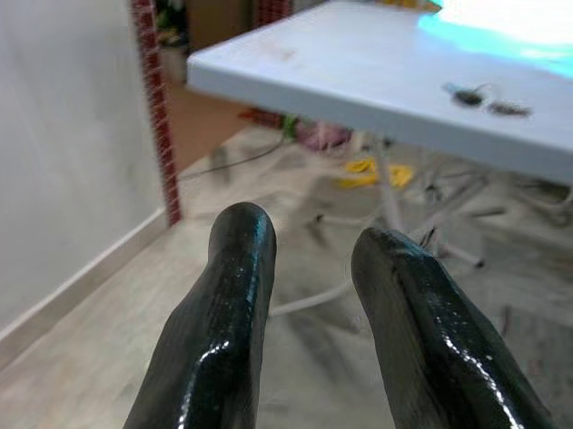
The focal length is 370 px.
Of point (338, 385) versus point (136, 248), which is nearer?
point (338, 385)

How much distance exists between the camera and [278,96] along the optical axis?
0.480 meters

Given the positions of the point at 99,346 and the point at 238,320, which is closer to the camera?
the point at 238,320

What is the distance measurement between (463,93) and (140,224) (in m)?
1.003

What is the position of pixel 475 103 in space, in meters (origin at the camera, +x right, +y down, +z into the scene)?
(0.240, -0.141, 0.464)

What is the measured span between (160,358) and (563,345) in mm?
1315

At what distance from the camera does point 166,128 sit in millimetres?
1118

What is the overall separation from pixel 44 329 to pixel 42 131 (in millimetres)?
497

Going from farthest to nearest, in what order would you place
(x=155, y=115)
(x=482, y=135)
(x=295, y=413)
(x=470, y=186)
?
(x=155, y=115), (x=295, y=413), (x=470, y=186), (x=482, y=135)

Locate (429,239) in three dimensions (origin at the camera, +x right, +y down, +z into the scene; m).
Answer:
(0.447, 0.081, 1.148)

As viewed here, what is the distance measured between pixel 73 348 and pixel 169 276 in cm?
30.5

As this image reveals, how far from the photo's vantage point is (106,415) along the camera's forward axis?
2.644ft

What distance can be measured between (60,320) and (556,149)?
43.98 inches

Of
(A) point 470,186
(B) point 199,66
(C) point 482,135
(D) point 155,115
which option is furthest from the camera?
(D) point 155,115

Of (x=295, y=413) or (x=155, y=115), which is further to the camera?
(x=155, y=115)

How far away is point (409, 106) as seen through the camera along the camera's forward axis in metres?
0.439

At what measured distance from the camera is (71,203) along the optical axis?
921 millimetres

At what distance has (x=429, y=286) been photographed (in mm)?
68

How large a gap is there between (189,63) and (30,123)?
1.650 ft

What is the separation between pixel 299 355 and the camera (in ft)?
3.066

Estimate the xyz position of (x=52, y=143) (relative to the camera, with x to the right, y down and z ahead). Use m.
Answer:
(-0.535, -0.162, 0.842)

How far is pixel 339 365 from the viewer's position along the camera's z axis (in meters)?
0.922

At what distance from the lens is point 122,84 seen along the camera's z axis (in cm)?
95.5
